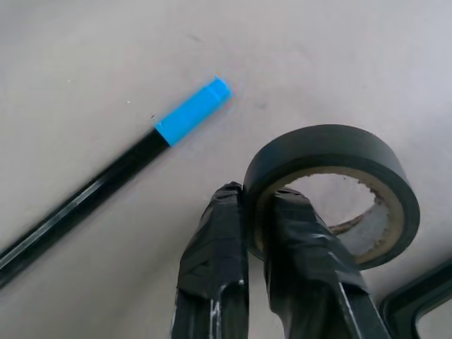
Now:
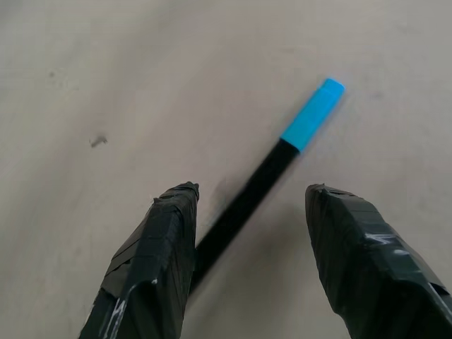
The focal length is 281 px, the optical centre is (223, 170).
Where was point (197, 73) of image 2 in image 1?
[89, 36]
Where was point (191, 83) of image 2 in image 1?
[80, 46]
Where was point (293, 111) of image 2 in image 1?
[177, 102]
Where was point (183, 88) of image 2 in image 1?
[70, 50]
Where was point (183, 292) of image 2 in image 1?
on the gripper
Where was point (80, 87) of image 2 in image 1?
out of view
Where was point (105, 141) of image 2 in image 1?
out of view
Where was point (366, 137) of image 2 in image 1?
[238, 144]
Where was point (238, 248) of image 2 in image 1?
[85, 231]
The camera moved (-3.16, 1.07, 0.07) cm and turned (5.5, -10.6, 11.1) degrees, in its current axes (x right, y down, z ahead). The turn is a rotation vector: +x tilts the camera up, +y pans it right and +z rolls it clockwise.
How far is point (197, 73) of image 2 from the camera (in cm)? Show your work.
Match in image 1: (89, 36)
Lens distortion: small
Corrected for the turn = (89, 36) rotated by (-5.5, 10.6, -11.1) degrees = (133, 96)
Shift in x = 133 − 197 = -64 px
Pixels from centre = 133 − 223 = -90 px
Depth = (focal length × move right − pixels from centre × move ahead) / shift = (281 × (-3.16) − (-90) × 0.07) / (-64) = (-887.96 − (-6.3)) / (-64) = -881.66 / (-64) = 13.8 cm
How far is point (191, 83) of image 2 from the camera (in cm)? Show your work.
Match in image 1: (80, 46)
Lens distortion: small
Corrected for the turn = (80, 46) rotated by (-5.5, 10.6, -11.1) degrees = (127, 106)
Shift in x = 127 − 191 = -64 px
Pixels from centre = 127 − 223 = -96 px
Depth = (focal length × move right − pixels from centre × move ahead) / shift = (281 × (-3.16) − (-96) × 0.07) / (-64) = (-887.96 − (-6.72)) / (-64) = -881.24 / (-64) = 13.8 cm
